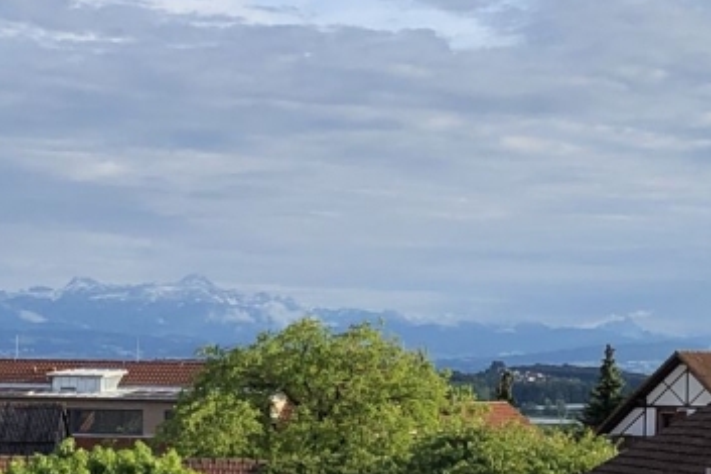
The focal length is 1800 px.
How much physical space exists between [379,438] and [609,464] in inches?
677

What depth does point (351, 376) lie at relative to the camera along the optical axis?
54997 mm

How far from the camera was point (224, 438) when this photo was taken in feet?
172

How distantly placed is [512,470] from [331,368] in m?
18.8

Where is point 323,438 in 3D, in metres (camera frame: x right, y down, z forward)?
(-0.95, 6.00, 53.48)

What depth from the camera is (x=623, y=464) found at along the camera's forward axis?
3400 cm

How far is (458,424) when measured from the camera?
40874 millimetres

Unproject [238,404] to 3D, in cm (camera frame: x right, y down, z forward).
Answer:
(-349, 500, 5361)

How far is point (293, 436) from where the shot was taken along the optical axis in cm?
5350

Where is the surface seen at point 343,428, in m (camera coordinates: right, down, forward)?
(-0.36, 5.73, 53.81)

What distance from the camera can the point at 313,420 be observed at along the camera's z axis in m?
54.3

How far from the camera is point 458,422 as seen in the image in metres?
41.8

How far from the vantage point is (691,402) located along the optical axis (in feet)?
236

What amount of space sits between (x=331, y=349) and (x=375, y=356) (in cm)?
143

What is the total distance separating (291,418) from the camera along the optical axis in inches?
2194

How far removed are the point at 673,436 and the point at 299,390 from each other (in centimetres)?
2219

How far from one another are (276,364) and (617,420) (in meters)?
26.2
